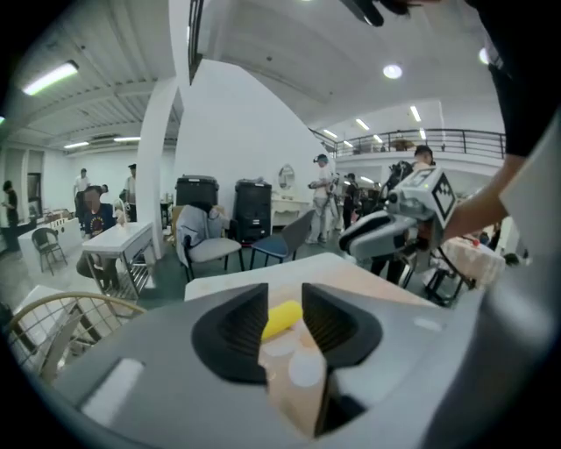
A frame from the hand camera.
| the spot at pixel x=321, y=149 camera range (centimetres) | 345.4 |
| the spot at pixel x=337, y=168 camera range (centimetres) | 616.5 |
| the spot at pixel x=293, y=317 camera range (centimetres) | 24.1 |
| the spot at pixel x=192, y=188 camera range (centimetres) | 149.3 |
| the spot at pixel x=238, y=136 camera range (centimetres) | 230.5 |
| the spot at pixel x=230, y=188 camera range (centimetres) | 245.2 |
